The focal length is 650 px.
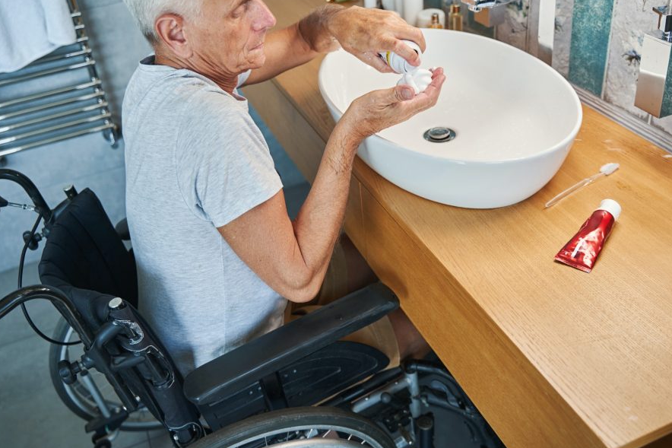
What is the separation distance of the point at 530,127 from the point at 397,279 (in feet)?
1.32

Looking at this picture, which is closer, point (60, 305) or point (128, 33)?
point (60, 305)

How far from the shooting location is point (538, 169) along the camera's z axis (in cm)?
105

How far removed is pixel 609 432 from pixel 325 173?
0.61 metres

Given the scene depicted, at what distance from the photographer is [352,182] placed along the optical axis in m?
1.35

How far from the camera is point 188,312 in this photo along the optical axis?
1.26 metres

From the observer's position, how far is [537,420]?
919mm

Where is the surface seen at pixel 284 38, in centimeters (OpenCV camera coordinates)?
(-13, -46, 162)

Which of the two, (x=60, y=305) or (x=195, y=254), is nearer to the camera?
(x=60, y=305)

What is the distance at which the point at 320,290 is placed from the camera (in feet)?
5.08

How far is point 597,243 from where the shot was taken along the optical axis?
1.02 meters

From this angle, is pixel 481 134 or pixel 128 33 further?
pixel 128 33

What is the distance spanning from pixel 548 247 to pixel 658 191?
25 cm

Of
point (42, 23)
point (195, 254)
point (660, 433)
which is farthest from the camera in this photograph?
point (42, 23)

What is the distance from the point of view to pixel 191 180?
3.45 feet

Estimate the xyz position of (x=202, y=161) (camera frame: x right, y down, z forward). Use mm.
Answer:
(-212, -99, 1033)

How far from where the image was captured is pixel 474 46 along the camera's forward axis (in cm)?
146

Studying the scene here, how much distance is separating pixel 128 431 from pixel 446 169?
1380 millimetres

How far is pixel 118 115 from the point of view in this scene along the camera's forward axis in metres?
2.54

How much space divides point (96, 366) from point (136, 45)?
1.68 m

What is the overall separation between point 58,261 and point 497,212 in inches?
30.4

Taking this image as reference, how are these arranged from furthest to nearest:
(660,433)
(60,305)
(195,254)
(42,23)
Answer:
(42,23), (195,254), (60,305), (660,433)

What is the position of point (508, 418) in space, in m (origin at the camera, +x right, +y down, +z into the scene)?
(0.27, 0.30, 1.01)
